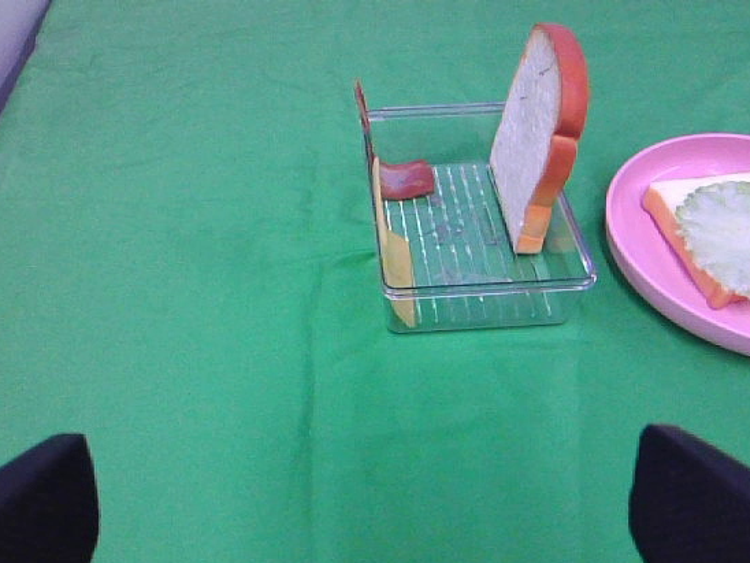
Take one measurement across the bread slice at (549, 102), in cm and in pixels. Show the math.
True span ≈ 13.8 cm
Edges: (509, 231), (571, 32)
Apparent span = sqrt((571 - 509)^2 + (231 - 32)^2) = 208 px
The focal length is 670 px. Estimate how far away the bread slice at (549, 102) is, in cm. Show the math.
Distance from the camera = focal length * true span / apparent span = 670 * 13.8 / 208 = 44.5 cm
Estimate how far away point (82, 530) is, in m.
0.115
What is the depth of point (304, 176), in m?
0.548
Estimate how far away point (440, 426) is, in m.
0.401
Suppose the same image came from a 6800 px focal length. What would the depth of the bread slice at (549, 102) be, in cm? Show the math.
Distance from the camera = focal length * true span / apparent span = 6800 * 13.8 / 208 = 451.2 cm
